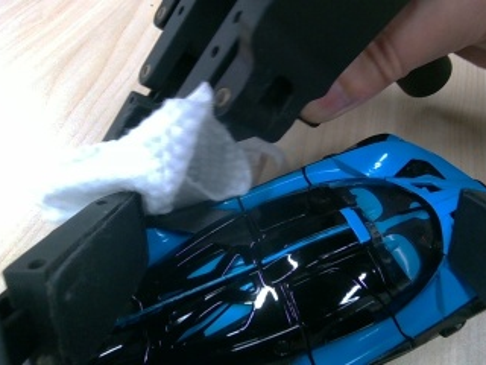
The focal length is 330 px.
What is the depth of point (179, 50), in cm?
11.0
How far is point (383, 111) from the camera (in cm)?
16.7
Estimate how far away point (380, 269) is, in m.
0.09
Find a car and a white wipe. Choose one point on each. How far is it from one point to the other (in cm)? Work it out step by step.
Car: at (299, 276), depth ≈ 8.4 cm
White wipe: at (179, 163), depth ≈ 8.5 cm
Gap across the image ≈ 4.2 cm
Depth gap = 8.5 - 8.4 = 0.1 cm
Distance = √(gap across the image² + depth gap²) = √(4.2² + 0.1²) = 4.2 cm
